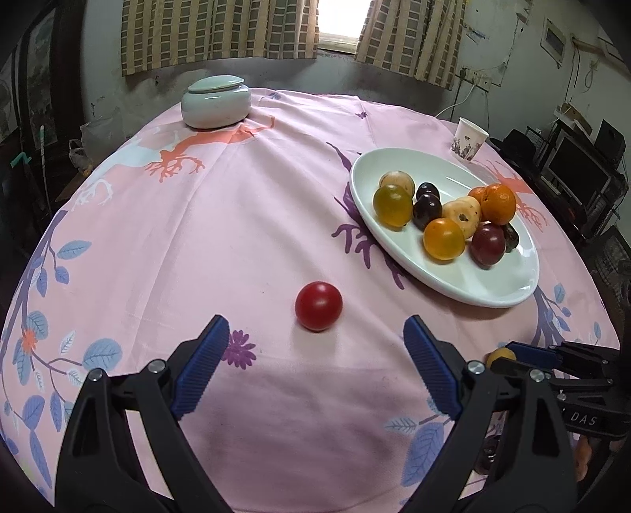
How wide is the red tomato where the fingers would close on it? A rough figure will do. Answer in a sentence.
The breadth of the red tomato is about 3 centimetres.

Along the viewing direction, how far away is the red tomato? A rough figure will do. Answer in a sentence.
The red tomato lies at roughly 15 centimetres from the camera.

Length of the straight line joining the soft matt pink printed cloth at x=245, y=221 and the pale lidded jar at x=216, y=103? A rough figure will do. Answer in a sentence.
The segment joining the soft matt pink printed cloth and the pale lidded jar has a length of 27 centimetres.

